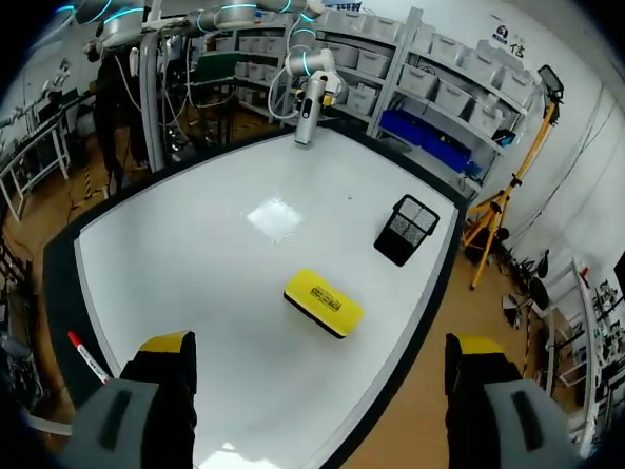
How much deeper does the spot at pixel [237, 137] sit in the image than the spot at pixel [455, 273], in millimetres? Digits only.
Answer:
734
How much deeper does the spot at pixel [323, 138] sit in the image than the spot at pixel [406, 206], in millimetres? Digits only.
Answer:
322
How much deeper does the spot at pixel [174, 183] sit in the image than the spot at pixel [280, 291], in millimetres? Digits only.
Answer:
112
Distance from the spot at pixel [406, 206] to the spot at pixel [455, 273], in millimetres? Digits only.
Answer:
1541
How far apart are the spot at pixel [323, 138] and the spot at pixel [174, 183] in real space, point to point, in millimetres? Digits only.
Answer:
498
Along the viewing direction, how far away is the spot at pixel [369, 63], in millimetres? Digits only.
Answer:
1545
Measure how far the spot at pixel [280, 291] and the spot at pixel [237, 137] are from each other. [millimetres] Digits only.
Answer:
2406
